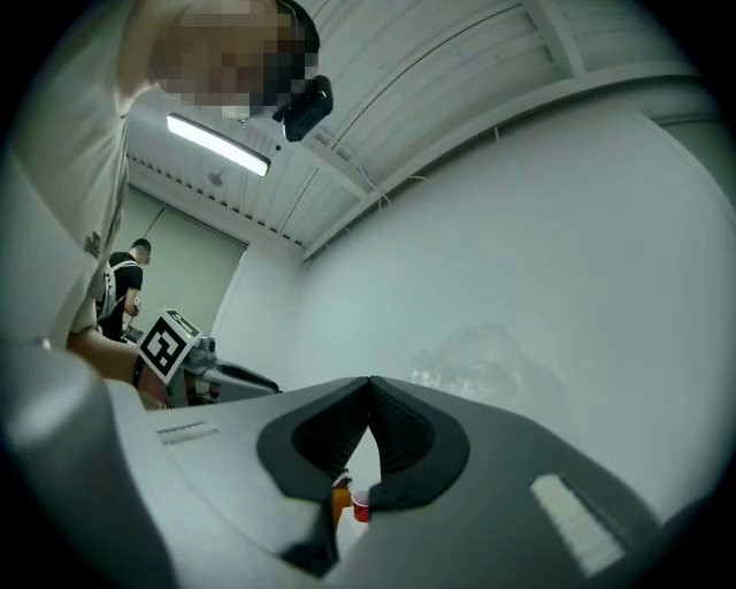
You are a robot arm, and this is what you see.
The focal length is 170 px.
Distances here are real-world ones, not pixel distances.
est. distance the spot at column 291, row 228 to the spot at column 362, row 264	1.76 metres
measured distance the spot at column 253, row 174 to the spot at column 230, row 322	2.04 metres
camera-to-spot at column 531, row 241 distance	0.54 metres
the spot at column 291, row 228 farther than the spot at column 253, row 174 by	0.95 metres
depth of the spot at column 362, row 264	1.51 metres
lens-to-spot at column 284, row 215 distance	2.28 metres
the spot at column 244, row 318 depth from viewpoint	2.27 metres
the spot at column 230, row 322 z-depth	2.14 metres
